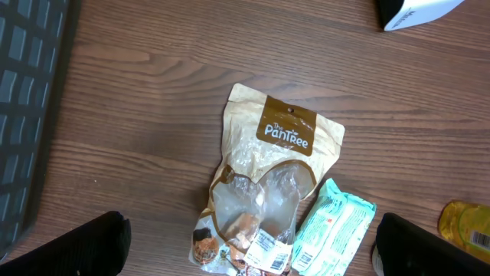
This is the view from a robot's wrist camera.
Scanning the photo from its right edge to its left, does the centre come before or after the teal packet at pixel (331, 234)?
After.
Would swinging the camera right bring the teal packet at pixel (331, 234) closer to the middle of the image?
Yes.
